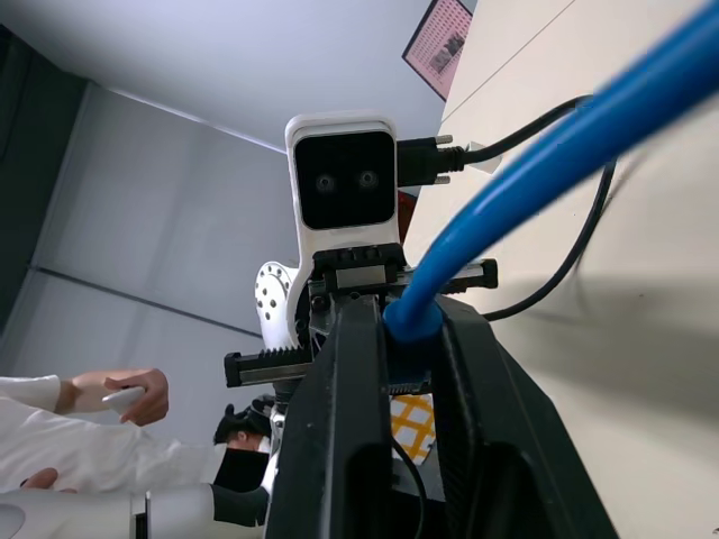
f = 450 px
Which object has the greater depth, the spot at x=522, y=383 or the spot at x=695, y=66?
The spot at x=522, y=383 is the farther one.
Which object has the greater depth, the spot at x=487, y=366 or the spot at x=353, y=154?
The spot at x=353, y=154 is the farther one.
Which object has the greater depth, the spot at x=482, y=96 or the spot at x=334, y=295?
The spot at x=482, y=96 is the farther one.
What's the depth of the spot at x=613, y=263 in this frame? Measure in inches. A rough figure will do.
Roughly 10 inches.
